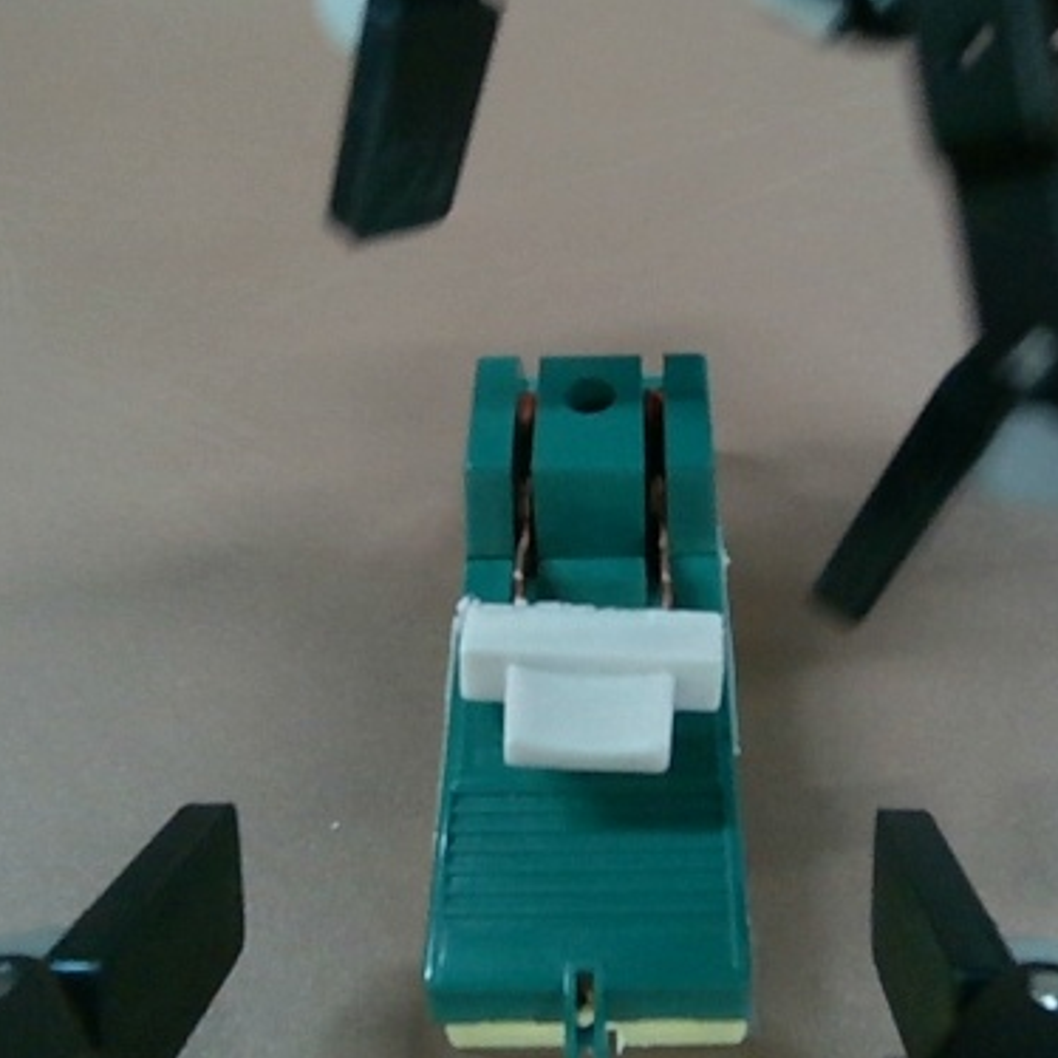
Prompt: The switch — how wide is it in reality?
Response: Approx. 1.7 inches

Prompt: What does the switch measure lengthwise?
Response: Approx. 4.3 inches

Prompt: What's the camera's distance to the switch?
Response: Approx. 5.7 inches

